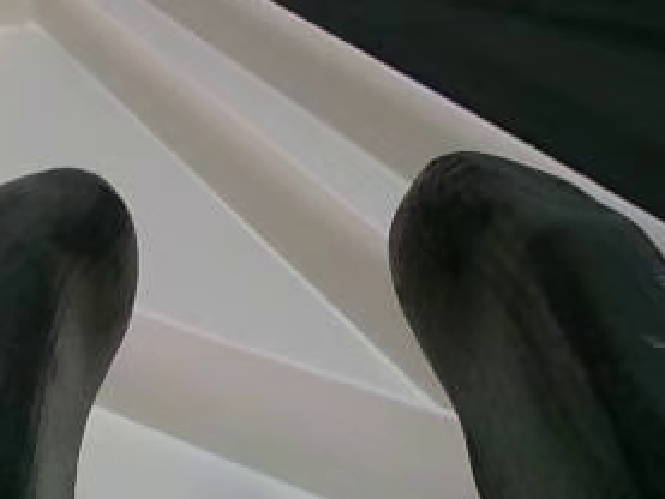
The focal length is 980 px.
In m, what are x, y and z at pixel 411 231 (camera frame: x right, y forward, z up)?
(0.008, 0.102, 0.002)

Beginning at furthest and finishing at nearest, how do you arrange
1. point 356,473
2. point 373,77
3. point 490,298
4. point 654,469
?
point 373,77 > point 356,473 > point 490,298 > point 654,469

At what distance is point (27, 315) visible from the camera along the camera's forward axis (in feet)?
0.228

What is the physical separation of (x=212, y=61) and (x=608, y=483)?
290 millimetres

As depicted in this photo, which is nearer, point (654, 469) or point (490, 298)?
point (654, 469)

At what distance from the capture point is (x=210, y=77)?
32.9 cm

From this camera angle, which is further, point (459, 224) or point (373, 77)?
point (373, 77)

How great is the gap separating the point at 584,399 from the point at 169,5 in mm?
319

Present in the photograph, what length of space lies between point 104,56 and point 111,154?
5.4 cm

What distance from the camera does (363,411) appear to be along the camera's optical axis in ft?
0.617

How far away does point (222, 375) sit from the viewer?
0.198 meters

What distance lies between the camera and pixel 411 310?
10.4cm

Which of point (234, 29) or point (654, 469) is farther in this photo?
point (234, 29)

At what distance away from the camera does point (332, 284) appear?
0.239 m

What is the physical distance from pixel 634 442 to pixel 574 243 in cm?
1.8

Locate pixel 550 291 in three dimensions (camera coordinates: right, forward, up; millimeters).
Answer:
(16, 75, -3)

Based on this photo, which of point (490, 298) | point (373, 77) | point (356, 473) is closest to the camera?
point (490, 298)

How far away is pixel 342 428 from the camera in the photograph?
18.9 centimetres

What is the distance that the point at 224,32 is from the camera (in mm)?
348

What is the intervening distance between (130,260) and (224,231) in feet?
0.539

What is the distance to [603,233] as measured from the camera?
0.259 feet

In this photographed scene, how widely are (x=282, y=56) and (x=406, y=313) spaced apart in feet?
0.800

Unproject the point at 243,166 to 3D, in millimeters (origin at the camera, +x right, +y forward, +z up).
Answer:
(-26, 286, 24)
